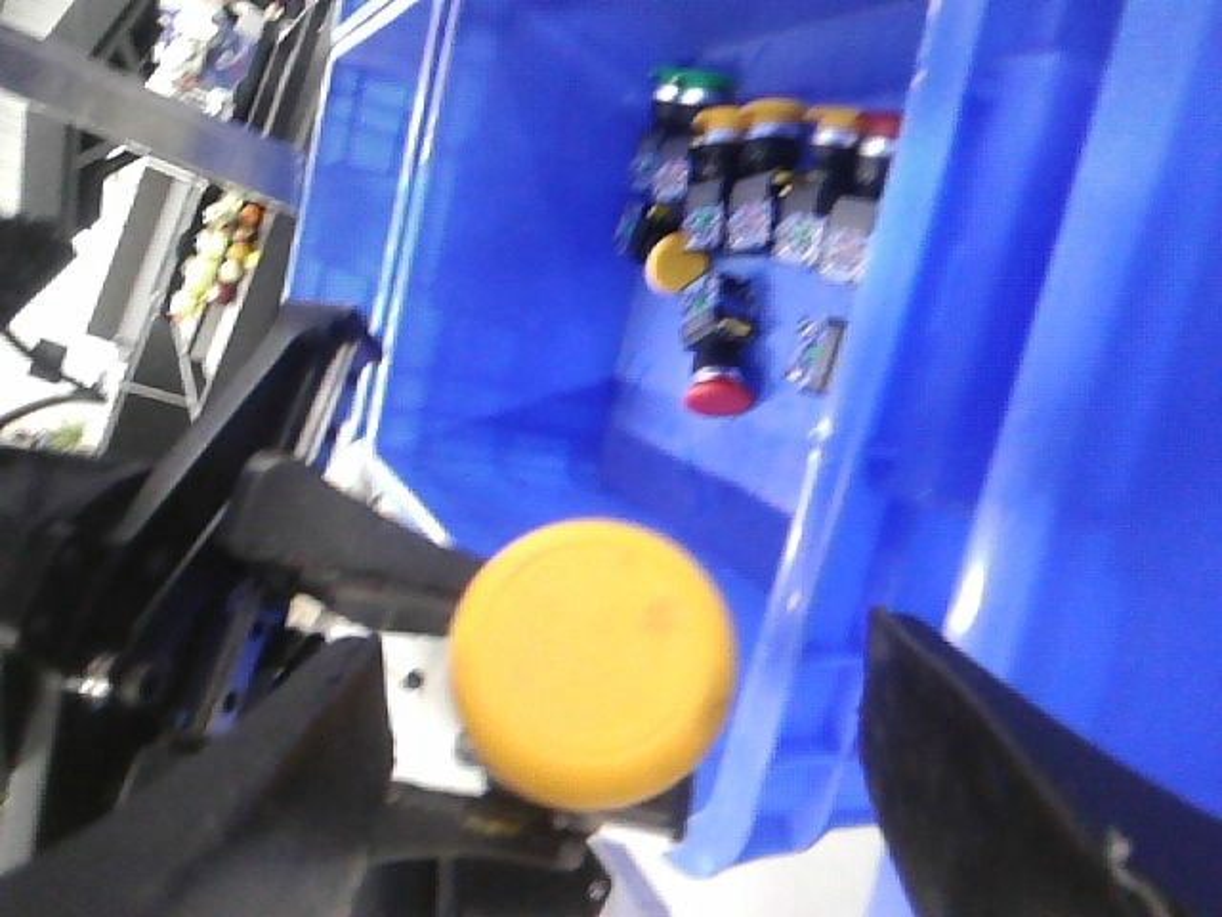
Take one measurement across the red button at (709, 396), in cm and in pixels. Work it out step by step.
True size: about 3.7 cm
Edge pixels: (686, 396), (753, 396)
Size in pixels = 753 - 686 = 67 px
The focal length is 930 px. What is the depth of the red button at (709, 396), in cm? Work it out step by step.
Distance = focal length * true size / size in pixels = 930 * 3.7 / 67 = 51.4 cm
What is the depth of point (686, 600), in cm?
13.4
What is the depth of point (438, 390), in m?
0.603
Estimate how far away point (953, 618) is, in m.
0.182
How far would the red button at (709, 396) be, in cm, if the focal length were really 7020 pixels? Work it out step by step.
Distance = focal length * true size / size in pixels = 7020 * 3.7 / 67 = 387.7 cm
